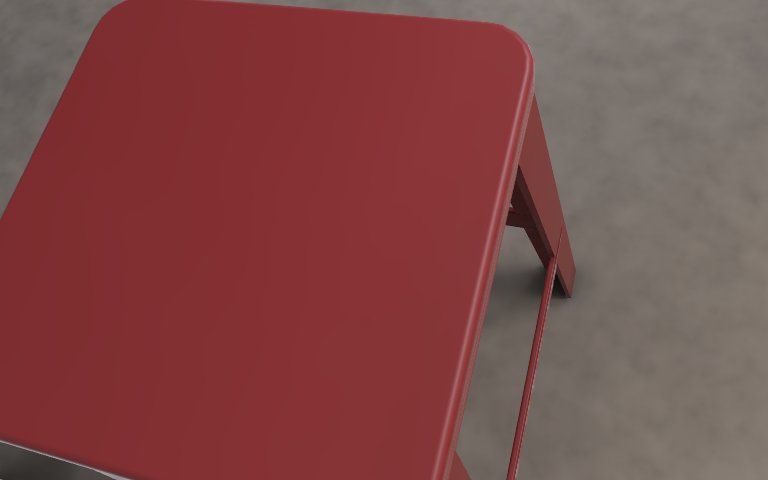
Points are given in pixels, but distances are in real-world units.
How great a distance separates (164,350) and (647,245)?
0.559 metres

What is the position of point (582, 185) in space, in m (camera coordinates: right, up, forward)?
(0.218, 0.060, 0.795)

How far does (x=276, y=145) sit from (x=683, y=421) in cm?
50.1

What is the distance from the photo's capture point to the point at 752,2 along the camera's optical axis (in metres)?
0.847

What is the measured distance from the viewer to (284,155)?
37.7 centimetres

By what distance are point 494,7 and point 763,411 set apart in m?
0.558

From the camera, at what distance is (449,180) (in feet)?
1.156

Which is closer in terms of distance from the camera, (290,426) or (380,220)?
(290,426)

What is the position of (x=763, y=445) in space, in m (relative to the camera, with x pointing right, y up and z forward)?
(0.345, -0.187, 0.658)

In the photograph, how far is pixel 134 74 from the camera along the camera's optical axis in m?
0.420

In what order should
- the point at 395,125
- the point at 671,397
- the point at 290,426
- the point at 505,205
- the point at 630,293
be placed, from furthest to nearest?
the point at 630,293 > the point at 671,397 > the point at 395,125 > the point at 505,205 > the point at 290,426

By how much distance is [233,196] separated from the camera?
37.3cm

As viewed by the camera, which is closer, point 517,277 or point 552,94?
point 517,277

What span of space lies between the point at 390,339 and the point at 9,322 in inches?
7.80

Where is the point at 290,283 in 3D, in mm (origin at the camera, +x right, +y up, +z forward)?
(-45, -21, 347)

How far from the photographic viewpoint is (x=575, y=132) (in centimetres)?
82.3

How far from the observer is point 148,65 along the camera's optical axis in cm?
42.1

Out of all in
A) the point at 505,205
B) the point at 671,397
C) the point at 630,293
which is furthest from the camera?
the point at 630,293

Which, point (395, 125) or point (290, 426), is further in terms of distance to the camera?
point (395, 125)

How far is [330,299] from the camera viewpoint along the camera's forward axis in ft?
1.113

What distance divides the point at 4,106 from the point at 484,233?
907 mm

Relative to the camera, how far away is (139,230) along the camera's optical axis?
0.376 metres

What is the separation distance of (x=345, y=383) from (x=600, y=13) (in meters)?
0.713
